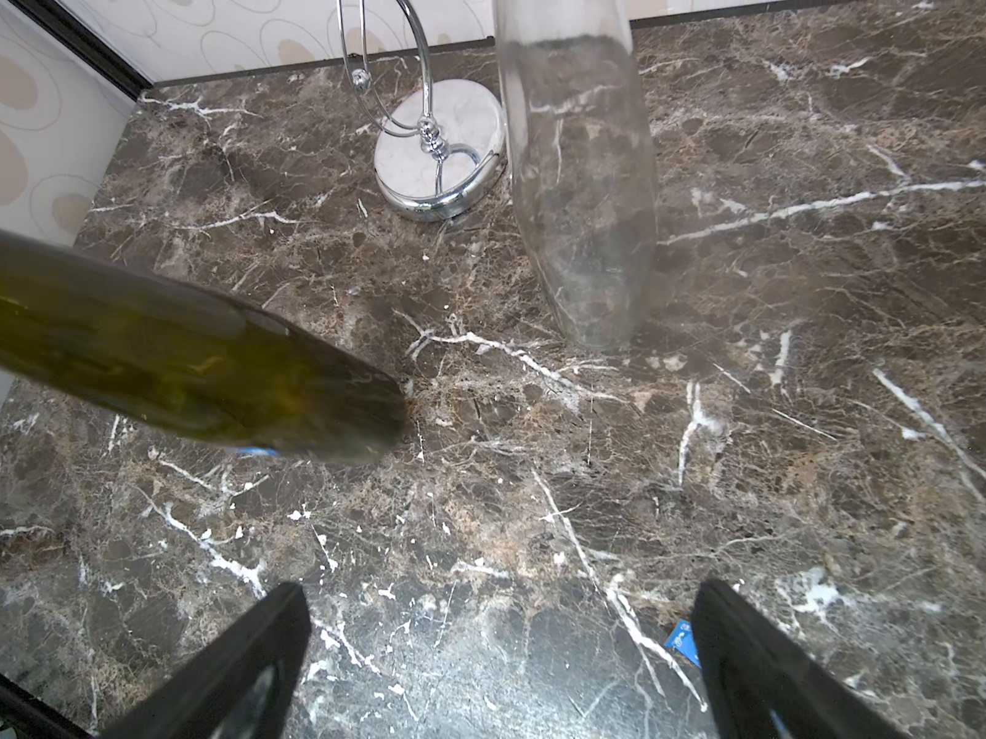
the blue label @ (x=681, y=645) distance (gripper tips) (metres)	0.24
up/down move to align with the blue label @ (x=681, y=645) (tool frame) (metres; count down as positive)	0.18
